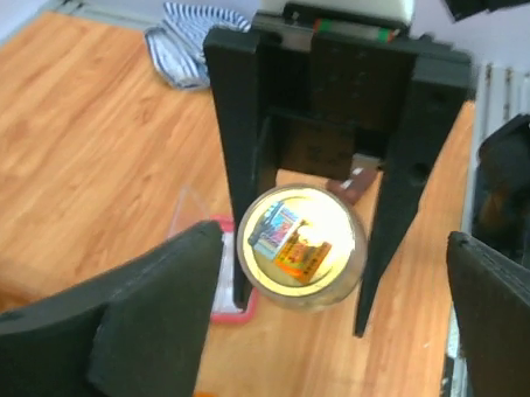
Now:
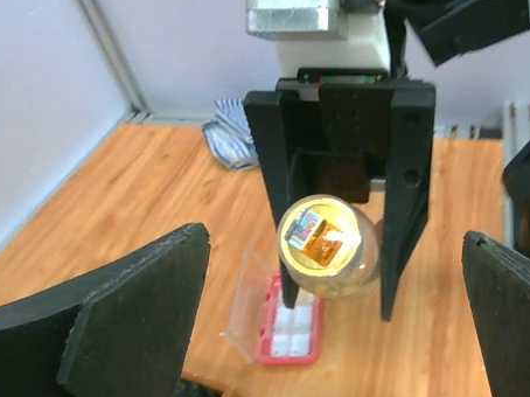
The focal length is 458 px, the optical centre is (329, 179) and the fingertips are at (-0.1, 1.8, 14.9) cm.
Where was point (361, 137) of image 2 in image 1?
[357, 107]
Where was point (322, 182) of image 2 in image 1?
[295, 150]
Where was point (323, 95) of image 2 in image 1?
[318, 46]
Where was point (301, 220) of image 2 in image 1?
[273, 217]
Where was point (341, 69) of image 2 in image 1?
[346, 13]
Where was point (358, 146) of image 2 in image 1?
[351, 117]
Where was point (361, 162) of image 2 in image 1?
[350, 136]
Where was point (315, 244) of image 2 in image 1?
[291, 253]
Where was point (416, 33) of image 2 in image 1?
out of view
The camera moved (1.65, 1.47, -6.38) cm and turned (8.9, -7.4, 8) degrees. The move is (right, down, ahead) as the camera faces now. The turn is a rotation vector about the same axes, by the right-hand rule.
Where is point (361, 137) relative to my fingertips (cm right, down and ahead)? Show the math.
In image 1: (357, 107)
Lens distortion: small
With the camera's turn undone = (357, 107) rotated by (-8.9, 7.4, -8) degrees = (411, 171)
Disparity in x = 411 - 361 = 50 px
Pixels from centre = 411 - 329 = 82 px
Depth = (focal length * move right - pixels from centre * move ahead) / disparity = (458 * 1.65 - 82 * (-6.38)) / 50 = (755.7 - (-523.16)) / 50 = 1278.86 / 50 = 25.6 cm
Right of the camera = (x - centre x) * depth / focal length = (361 - 329) * 25.6 / 458 = 1.8 cm
Down from the camera = (y - centre y) * depth / focal length = (137 - 179) * 25.6 / 458 = -2.3 cm
Offset = (right, down, depth) - fingertips = (1.8, -2.3, 25.6) - (-0.1, 1.8, 14.9) = (1.9, -4.1, 10.7) cm
Is that point where the fingertips would close? no
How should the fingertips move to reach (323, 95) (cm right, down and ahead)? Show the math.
In image 1: (318, 46)
Lens distortion: small
With the camera's turn undone = (318, 46) rotated by (-8.9, 7.4, -8) degrees = (364, 119)
Disparity in x = 364 - 323 = 41 px
Pixels from centre = 364 - 329 = 35 px
Depth = (focal length * move right - pixels from centre * move ahead) / disparity = (458 * 1.65 - 35 * (-6.38)) / 41 = (755.7 - (-223.3)) / 41 = 979 / 41 = 23.9 cm
Right of the camera = (x - centre x) * depth / focal length = (323 - 329) * 23.9 / 458 = -0.3 cm
Down from the camera = (y - centre y) * depth / focal length = (95 - 179) * 23.9 / 458 = -4.4 cm
Offset = (right, down, depth) - fingertips = (-0.3, -4.4, 23.9) - (-0.1, 1.8, 14.9) = (-0.2, -6.2, 9.0) cm
Is that point where the fingertips would close? no
